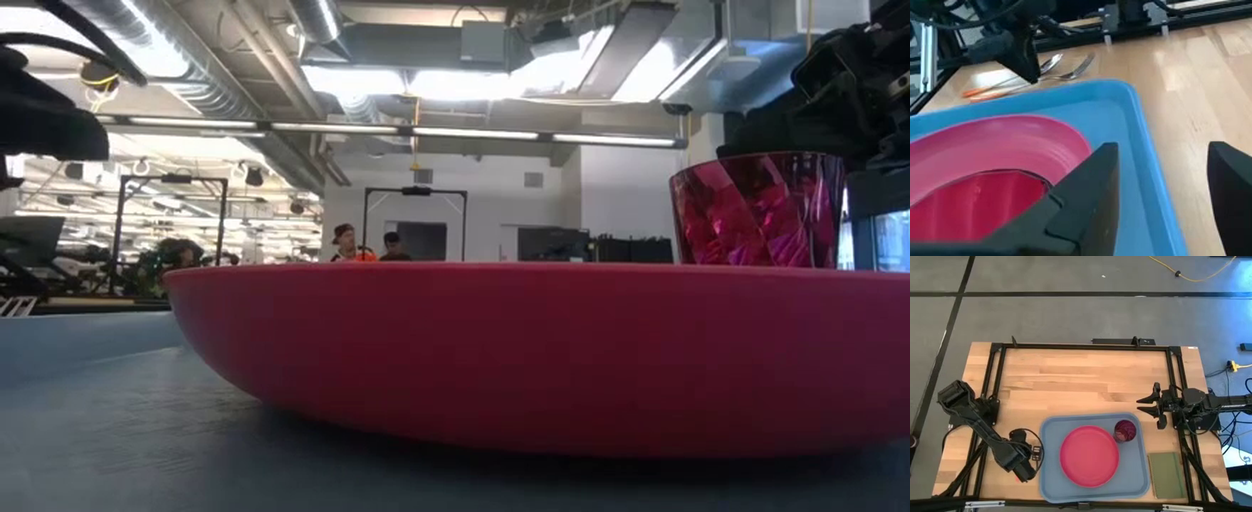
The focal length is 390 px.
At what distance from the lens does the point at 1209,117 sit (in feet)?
1.421

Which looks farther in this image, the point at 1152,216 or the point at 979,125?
the point at 979,125

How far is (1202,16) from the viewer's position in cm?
70.9

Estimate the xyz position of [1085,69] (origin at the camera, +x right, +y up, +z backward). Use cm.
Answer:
(1.0, 9.8, -64.6)

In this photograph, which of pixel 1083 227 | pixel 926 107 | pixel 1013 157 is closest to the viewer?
pixel 1083 227

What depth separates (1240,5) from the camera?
72.3 cm

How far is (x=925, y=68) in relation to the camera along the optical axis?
0.723 m

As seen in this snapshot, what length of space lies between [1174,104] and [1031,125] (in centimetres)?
17.5

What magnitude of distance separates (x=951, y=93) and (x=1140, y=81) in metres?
0.321

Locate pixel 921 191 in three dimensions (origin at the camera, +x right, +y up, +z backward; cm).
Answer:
(-15.7, -6.2, -41.6)

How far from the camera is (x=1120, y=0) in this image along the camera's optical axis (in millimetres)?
709

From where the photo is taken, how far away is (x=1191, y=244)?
0.292 m

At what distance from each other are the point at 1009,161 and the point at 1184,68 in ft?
0.958

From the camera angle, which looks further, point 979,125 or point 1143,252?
point 979,125

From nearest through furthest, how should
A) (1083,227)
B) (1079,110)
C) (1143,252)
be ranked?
(1083,227)
(1143,252)
(1079,110)

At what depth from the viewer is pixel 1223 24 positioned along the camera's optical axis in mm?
691

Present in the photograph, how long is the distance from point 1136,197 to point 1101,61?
353mm

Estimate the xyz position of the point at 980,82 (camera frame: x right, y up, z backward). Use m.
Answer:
(-0.169, 0.079, -0.691)

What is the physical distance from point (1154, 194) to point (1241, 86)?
245 mm

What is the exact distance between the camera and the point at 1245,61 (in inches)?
21.08

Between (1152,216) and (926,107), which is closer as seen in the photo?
(1152,216)

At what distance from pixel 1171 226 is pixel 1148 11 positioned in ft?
1.896

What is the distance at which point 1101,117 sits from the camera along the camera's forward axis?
0.489m
